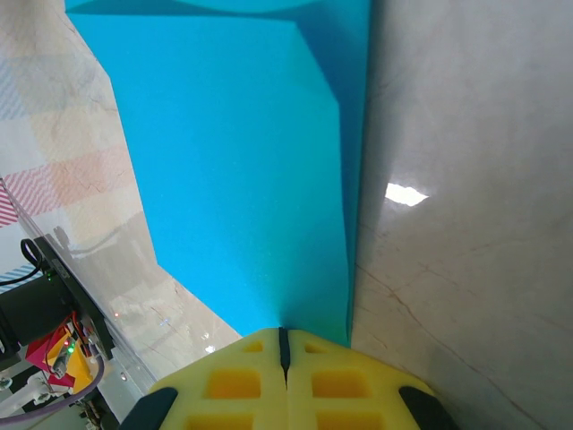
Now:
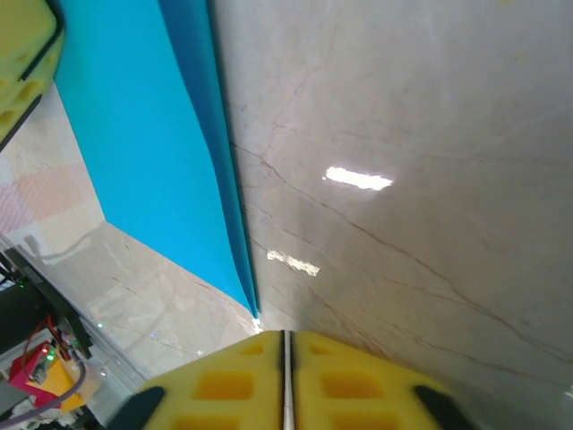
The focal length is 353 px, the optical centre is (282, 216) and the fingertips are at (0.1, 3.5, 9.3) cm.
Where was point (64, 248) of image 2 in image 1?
[93, 243]
